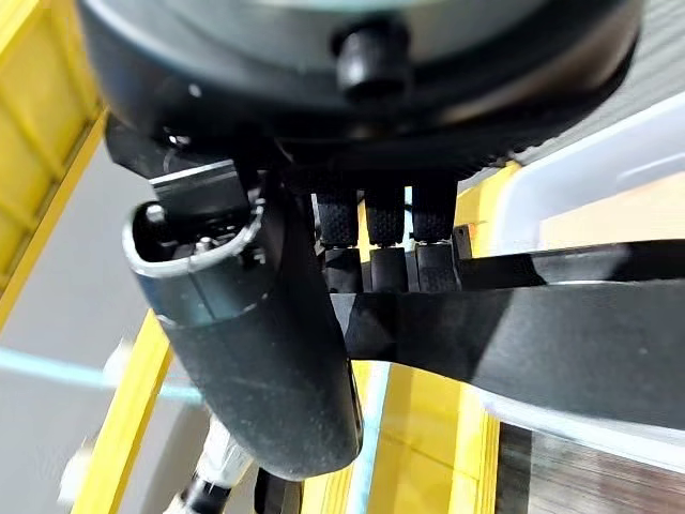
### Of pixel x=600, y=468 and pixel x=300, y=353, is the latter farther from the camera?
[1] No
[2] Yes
[1]

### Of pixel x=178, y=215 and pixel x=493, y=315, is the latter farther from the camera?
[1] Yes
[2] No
[1]

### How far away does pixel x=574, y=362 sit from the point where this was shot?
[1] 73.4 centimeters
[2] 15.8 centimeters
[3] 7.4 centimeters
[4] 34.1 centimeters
[3]

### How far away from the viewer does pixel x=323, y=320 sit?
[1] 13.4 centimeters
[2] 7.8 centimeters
[2]

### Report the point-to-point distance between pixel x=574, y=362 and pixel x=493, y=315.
1.9 centimeters.

